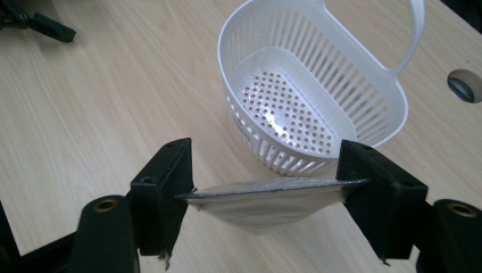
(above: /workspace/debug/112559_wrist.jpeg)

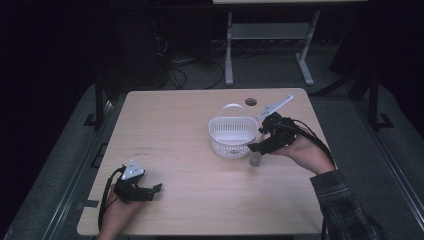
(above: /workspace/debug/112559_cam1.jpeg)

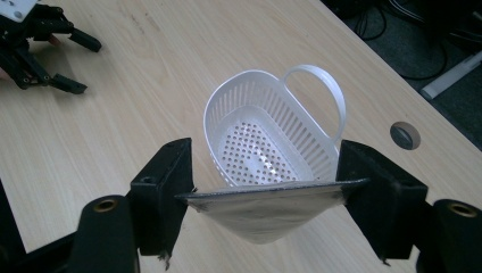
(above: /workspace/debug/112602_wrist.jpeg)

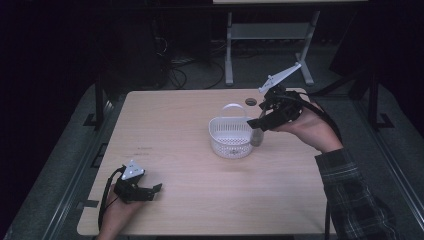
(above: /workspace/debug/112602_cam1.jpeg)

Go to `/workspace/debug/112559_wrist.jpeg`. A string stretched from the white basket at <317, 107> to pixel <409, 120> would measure 11.4 centimetres.
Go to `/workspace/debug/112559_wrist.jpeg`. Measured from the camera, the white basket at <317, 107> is 28.5 centimetres away.
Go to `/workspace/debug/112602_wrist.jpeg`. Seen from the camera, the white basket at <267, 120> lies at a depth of 35.8 centimetres.
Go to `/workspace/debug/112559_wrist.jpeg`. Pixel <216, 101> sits 29.2 centimetres from the camera.
